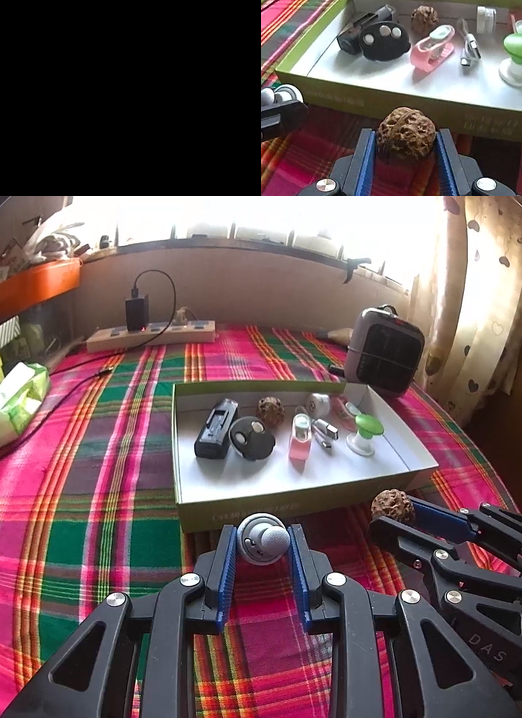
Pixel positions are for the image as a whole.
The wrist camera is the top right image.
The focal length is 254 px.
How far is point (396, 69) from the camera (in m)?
0.226
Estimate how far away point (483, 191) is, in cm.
7.4
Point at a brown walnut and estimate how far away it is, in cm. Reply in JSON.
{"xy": [405, 133], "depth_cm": 10.9}
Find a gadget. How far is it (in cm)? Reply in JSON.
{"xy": [280, 96], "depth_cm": 14.0}
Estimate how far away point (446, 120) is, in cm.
16.4
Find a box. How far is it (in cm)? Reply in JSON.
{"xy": [487, 122], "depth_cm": 15.3}
